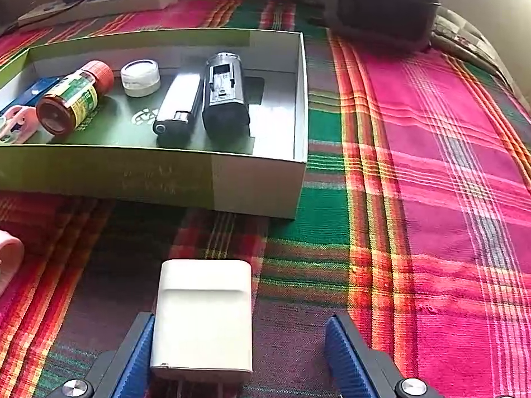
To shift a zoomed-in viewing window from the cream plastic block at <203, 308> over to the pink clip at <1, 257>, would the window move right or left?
left
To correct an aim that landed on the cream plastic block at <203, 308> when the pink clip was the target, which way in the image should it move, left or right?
left
